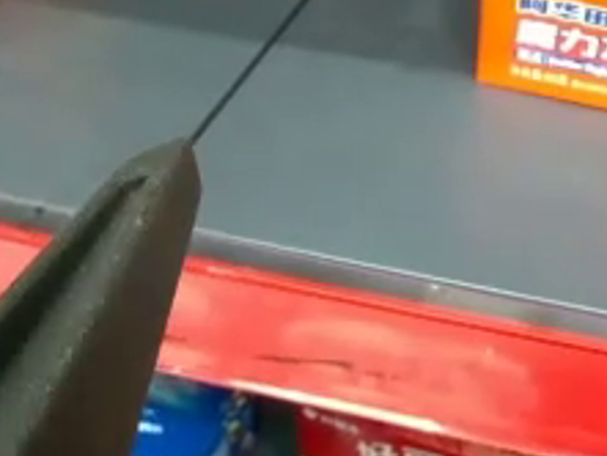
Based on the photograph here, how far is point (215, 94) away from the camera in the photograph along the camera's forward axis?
1.187ft

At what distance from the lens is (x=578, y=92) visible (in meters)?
0.340

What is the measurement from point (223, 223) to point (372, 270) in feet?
0.179

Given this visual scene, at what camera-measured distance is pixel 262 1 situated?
41.5 centimetres

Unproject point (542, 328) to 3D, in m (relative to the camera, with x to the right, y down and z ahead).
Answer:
(0.074, 0.031, 0.269)

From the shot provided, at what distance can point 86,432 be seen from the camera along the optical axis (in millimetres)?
92

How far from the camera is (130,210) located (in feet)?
0.359

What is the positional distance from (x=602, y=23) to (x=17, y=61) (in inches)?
9.20

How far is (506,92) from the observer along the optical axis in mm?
349

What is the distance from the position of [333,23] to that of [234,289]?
0.149 m

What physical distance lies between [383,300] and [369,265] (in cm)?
1.2

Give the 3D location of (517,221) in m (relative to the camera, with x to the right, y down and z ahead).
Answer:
(0.072, -0.002, 0.296)

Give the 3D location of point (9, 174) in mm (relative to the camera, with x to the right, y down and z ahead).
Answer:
(-99, -19, 337)

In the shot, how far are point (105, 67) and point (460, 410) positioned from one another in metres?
0.201

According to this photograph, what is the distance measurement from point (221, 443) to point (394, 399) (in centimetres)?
32.2

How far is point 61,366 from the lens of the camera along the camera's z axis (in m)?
0.088

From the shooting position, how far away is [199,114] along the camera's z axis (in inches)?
13.91

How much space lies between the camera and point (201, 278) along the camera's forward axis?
30.3cm
